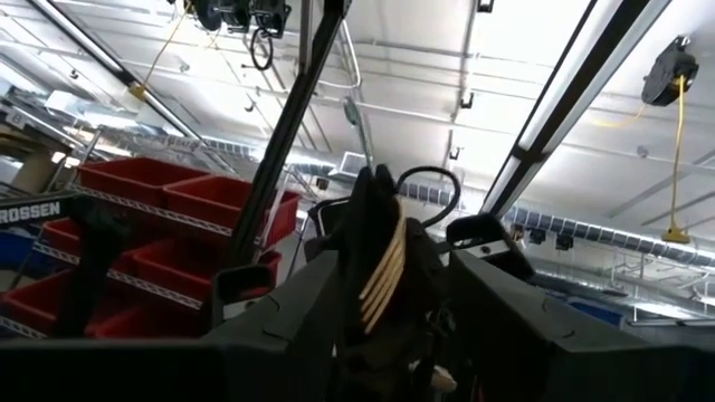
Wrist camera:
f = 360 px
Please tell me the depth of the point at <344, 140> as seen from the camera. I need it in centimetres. The camera sees the point at <344, 140> at a depth of 357 centimetres.
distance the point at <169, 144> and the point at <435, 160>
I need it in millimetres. The point at <169, 144> and the point at <435, 160> are 2533 millimetres apart.
